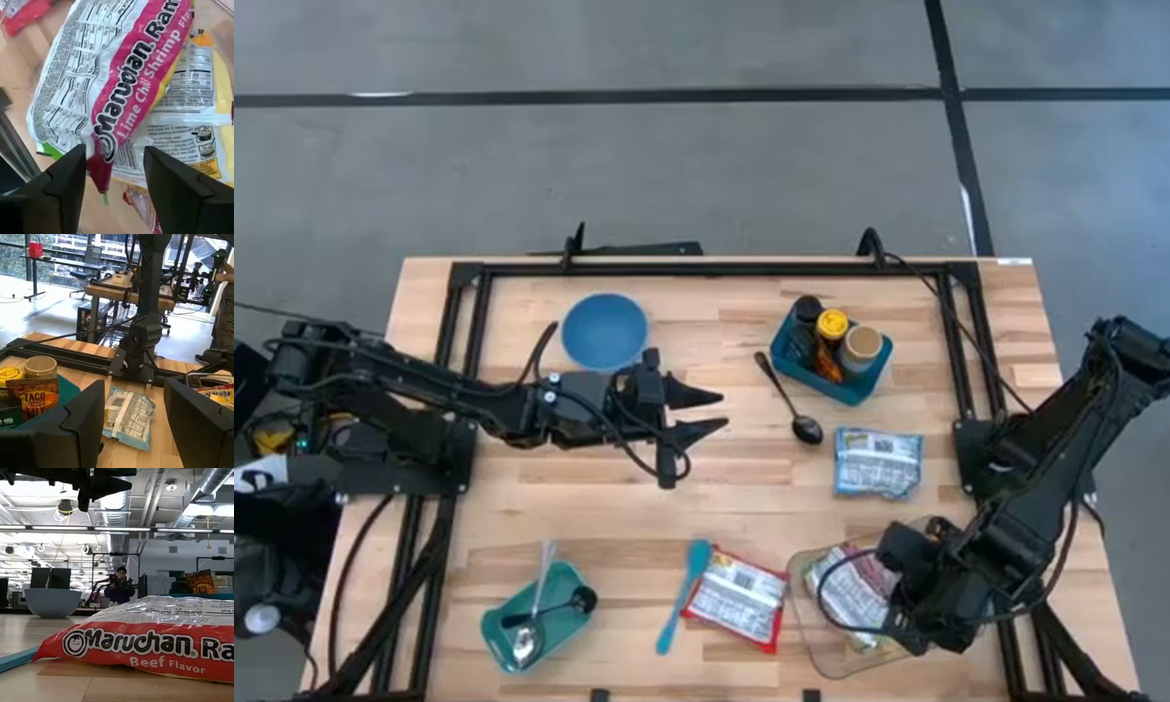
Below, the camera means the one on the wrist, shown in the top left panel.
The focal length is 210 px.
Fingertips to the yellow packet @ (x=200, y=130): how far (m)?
Roughly 0.053 m.
